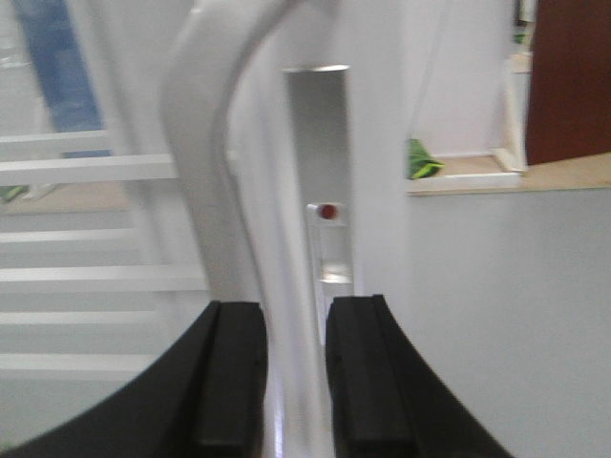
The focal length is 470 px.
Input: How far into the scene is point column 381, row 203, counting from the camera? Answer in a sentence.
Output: Point column 381, row 203 sits 234 mm from the camera.
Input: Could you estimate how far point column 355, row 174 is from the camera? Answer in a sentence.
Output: The camera is separated from point column 355, row 174 by 235 mm.
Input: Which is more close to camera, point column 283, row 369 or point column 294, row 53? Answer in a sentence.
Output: From the camera's viewpoint, the closer of point column 283, row 369 and point column 294, row 53 is point column 294, row 53.
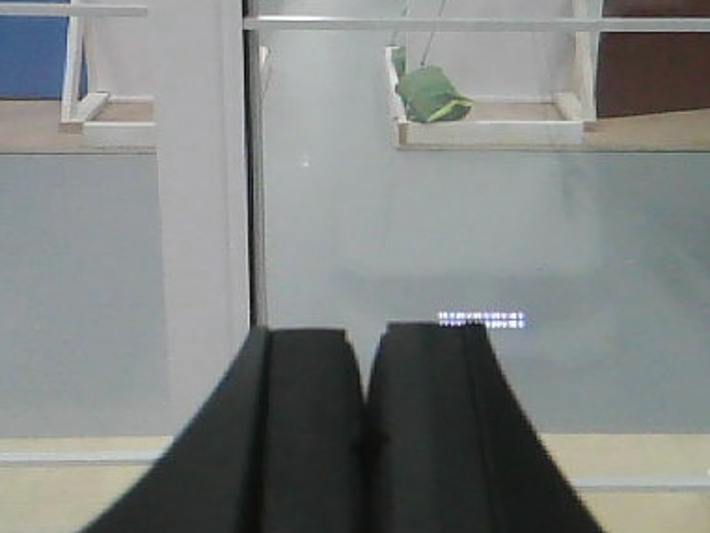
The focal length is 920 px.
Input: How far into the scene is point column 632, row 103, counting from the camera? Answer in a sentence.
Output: Point column 632, row 103 sits 797 mm from the camera.
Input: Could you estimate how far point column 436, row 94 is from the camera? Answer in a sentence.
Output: The camera is separated from point column 436, row 94 by 790 mm.
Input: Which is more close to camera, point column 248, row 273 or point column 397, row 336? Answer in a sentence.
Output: From the camera's viewpoint, the closer of point column 248, row 273 and point column 397, row 336 is point column 397, row 336.
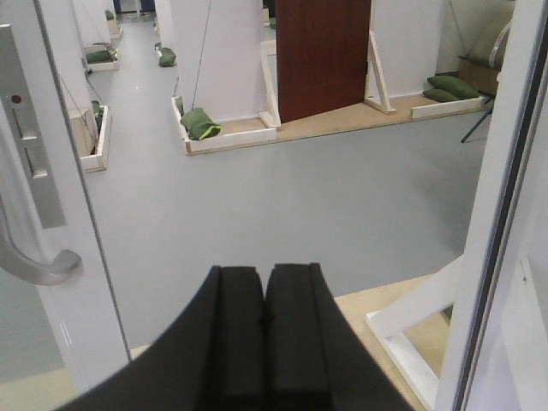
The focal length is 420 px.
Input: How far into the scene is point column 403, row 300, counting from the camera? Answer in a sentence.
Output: Point column 403, row 300 sits 1141 mm from the camera.
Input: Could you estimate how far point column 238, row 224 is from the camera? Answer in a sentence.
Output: The camera is separated from point column 238, row 224 by 1954 mm.
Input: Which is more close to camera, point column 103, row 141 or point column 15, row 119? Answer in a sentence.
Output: From the camera's viewpoint, the closer of point column 103, row 141 and point column 15, row 119 is point column 15, row 119.
